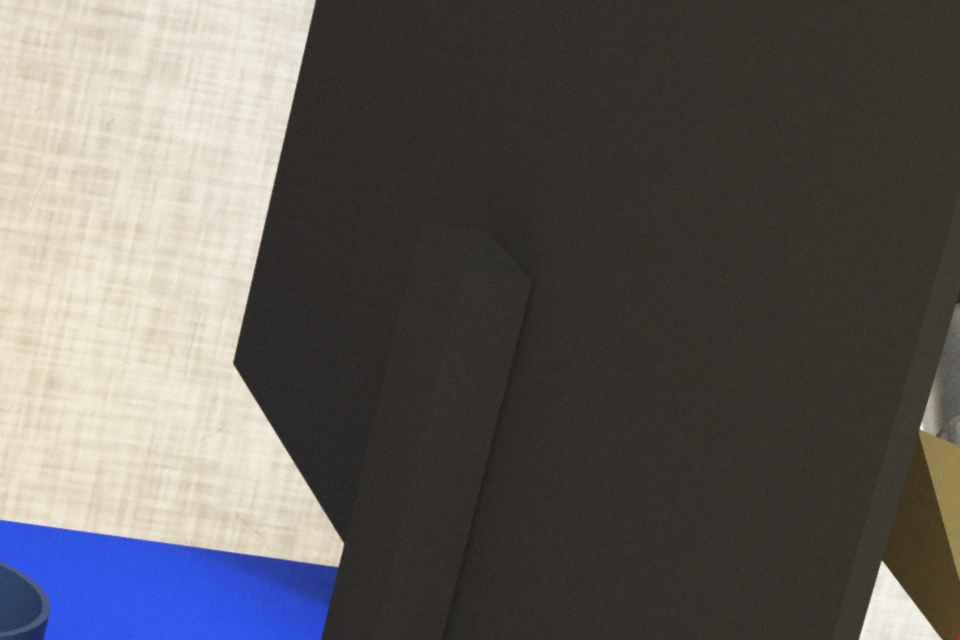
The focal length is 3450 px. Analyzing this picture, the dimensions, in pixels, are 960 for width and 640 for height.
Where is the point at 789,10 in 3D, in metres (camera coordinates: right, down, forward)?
(0.091, -0.091, 1.018)

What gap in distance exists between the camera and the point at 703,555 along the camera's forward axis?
1024 mm

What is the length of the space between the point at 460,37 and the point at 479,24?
0.02 meters

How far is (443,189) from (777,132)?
295 millimetres

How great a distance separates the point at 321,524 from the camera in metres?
1.97

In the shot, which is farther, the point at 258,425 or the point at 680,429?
the point at 258,425

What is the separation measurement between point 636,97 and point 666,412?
116mm

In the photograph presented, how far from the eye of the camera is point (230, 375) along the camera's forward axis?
1928 mm

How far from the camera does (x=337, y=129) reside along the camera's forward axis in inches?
56.21

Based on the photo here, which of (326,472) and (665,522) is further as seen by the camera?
(326,472)

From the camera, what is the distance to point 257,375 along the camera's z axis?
1490mm

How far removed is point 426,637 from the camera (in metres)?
1.22

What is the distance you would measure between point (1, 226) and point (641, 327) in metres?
0.84

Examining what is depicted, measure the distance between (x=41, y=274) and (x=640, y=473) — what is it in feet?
2.82

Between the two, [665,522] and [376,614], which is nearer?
[665,522]

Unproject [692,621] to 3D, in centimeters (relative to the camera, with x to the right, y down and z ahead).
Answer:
(6.3, 9.0, 102.5)

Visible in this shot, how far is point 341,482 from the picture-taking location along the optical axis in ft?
4.46

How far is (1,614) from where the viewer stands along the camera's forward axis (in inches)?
52.10

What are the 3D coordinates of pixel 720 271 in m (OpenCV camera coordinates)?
(0.073, -0.015, 1.040)

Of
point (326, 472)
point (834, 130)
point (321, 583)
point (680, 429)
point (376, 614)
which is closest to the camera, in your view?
point (834, 130)

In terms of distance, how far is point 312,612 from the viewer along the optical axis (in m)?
1.61

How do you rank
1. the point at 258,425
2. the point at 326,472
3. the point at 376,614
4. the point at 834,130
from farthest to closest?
1. the point at 258,425
2. the point at 326,472
3. the point at 376,614
4. the point at 834,130

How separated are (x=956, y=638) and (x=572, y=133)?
225mm
